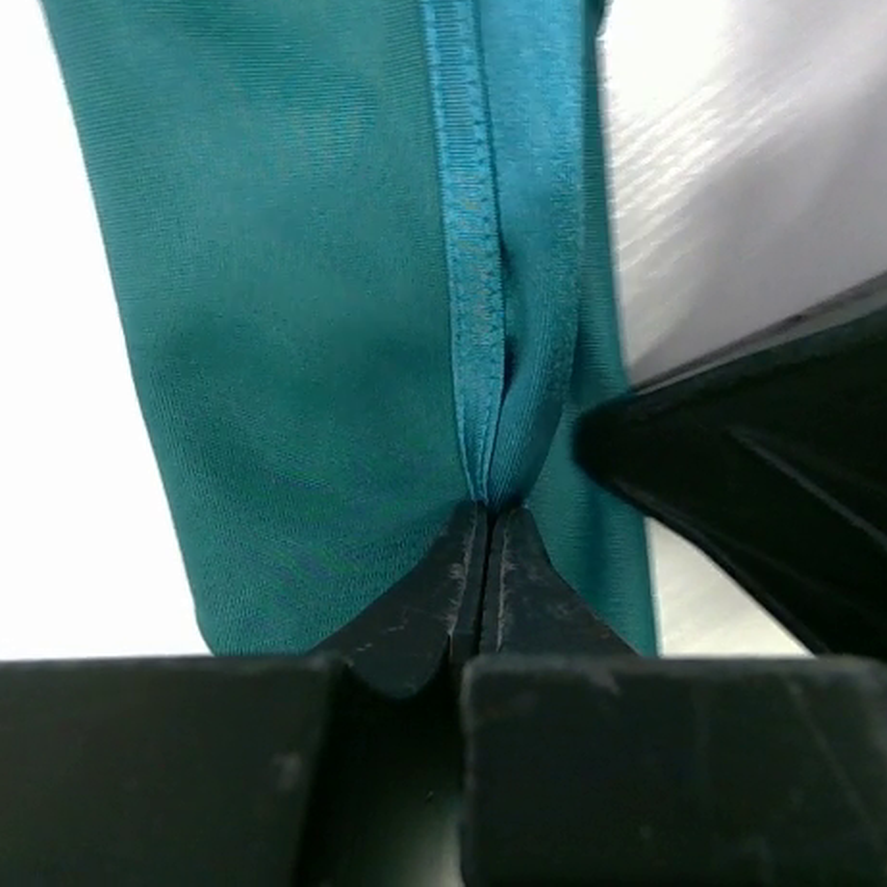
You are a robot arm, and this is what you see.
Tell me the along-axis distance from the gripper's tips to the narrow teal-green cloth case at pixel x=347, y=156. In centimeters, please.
3.4

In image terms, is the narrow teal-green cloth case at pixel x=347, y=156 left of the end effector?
Yes

